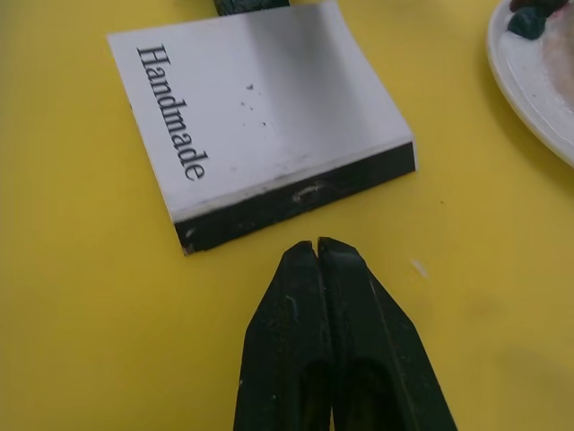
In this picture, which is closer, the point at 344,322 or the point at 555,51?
the point at 344,322

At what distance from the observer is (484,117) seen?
13.4cm

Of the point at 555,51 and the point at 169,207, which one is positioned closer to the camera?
the point at 169,207

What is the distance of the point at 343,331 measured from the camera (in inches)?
2.48

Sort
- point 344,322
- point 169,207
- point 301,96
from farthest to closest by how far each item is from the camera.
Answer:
point 301,96
point 169,207
point 344,322

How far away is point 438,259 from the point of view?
0.105m

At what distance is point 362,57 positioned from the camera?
0.124m

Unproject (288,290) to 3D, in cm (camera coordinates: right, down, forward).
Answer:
(0.0, 1.6, 7.3)

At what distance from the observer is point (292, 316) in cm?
6.6

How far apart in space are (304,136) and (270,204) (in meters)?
0.024

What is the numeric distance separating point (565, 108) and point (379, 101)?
6.9cm

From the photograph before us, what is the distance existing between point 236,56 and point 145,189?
52 millimetres

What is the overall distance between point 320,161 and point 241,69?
1.57 inches

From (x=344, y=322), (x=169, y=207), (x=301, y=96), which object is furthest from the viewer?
(x=301, y=96)

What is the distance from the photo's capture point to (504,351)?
3.80 inches

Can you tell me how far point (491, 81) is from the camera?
0.470ft

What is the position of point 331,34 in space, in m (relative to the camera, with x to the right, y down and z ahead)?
(0.016, -0.064, 0.125)

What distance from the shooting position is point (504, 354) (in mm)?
96

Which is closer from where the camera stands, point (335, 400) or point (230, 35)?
point (335, 400)

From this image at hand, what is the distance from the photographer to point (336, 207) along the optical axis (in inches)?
4.25

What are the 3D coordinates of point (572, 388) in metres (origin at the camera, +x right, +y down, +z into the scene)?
(0.079, 0.048, 0.095)

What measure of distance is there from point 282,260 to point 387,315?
0.099 feet

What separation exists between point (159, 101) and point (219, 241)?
4.5 centimetres
